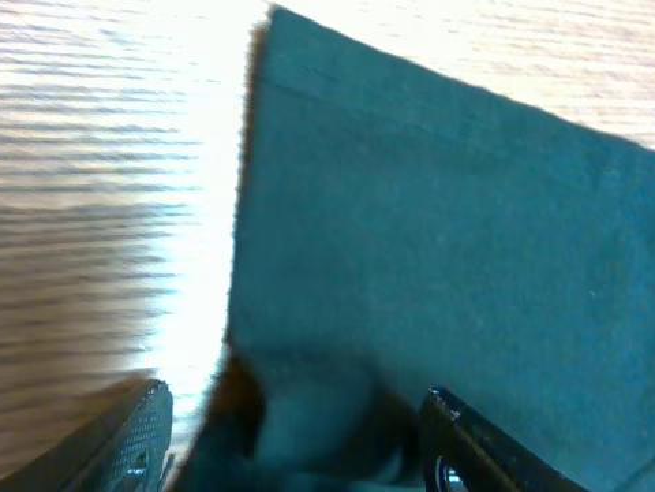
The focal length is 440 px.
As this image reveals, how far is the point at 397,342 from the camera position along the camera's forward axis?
12.3 centimetres

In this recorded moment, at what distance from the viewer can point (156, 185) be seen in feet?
0.342

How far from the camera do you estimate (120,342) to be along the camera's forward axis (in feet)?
0.323

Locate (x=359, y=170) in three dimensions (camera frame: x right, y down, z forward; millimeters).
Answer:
(9, -21, 123)

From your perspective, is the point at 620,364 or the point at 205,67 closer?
the point at 205,67

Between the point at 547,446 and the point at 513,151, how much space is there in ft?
0.305

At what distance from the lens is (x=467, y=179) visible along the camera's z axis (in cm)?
13.6

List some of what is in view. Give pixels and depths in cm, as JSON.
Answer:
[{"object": "black clothes", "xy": [461, 246], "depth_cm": 13.5}]

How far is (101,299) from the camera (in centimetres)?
9.8

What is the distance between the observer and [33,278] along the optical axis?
92 mm

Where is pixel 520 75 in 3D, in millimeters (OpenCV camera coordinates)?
(65, -58, 154)

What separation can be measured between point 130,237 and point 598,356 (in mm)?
152

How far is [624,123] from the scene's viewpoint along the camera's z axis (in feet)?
0.566

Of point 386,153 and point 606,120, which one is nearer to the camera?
point 386,153

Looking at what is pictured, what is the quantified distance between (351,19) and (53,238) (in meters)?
0.100

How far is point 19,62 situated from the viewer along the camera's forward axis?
0.095 metres

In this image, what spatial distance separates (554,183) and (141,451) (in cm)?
14.3

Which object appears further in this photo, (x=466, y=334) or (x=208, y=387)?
(x=466, y=334)
